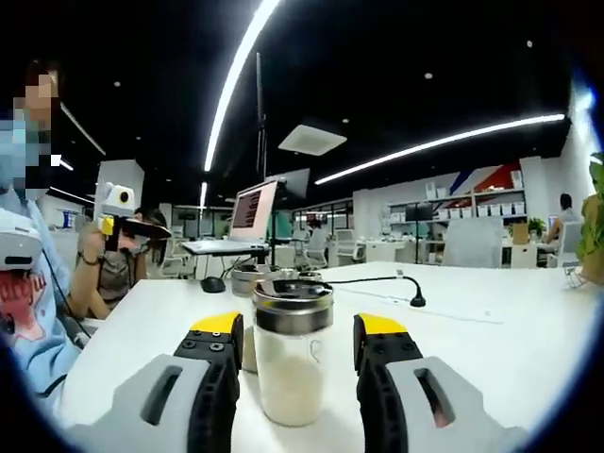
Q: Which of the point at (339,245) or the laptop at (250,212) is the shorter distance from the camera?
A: The laptop at (250,212).
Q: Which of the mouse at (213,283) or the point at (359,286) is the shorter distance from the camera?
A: The mouse at (213,283).
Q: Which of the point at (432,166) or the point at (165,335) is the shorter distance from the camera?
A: The point at (165,335).
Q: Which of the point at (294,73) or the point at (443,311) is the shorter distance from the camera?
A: The point at (443,311).
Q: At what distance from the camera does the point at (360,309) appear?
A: 384 mm.
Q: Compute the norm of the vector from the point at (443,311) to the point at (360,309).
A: 182 mm.
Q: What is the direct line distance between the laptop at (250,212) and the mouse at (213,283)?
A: 370 mm.
